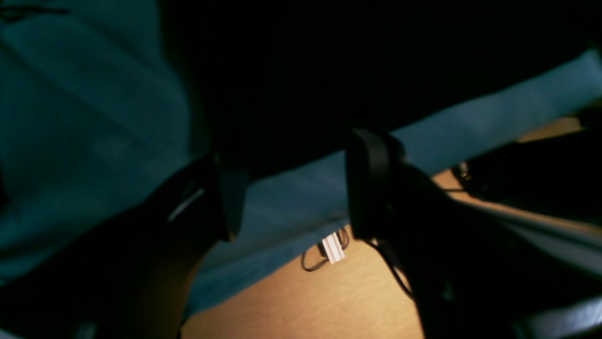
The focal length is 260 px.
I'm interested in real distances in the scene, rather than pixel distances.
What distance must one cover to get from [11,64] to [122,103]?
0.180 feet

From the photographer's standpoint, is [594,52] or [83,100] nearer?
[83,100]

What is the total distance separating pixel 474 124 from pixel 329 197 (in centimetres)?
14.9

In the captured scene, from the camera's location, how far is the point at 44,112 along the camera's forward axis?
5.27 inches

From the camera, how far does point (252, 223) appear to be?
0.570 feet

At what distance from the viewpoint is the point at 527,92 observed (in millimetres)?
239

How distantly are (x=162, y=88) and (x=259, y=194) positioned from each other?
0.09 meters

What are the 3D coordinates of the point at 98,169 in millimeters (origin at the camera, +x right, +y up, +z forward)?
(-117, 1, 142)

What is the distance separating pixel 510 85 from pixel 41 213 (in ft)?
1.18

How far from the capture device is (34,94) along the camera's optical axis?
0.13 m

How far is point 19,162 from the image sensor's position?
0.435 feet

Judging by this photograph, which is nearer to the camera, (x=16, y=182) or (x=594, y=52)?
(x=16, y=182)

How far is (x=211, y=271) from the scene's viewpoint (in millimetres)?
171

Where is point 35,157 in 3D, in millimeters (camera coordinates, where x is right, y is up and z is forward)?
(-145, 8, 134)

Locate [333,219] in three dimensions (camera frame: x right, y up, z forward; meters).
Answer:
(0.021, -0.036, 0.194)

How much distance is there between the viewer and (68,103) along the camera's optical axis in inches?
5.36

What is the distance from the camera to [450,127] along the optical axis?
21.7cm

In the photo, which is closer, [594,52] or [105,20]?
[105,20]

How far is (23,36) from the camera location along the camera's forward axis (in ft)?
0.42

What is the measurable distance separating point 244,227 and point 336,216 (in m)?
0.07

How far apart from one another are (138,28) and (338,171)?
0.15 metres
